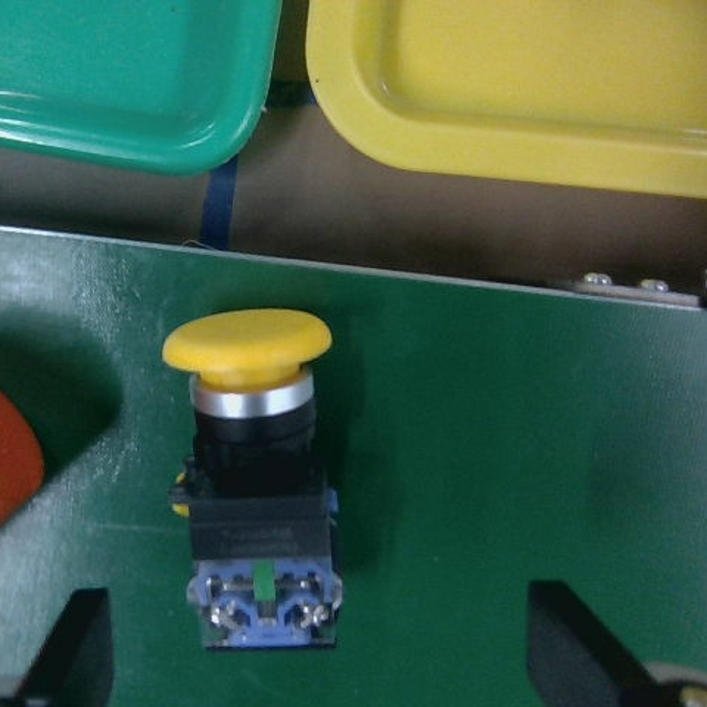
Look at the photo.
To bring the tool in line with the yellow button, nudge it left.
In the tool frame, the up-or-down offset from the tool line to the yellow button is 59 millimetres up.
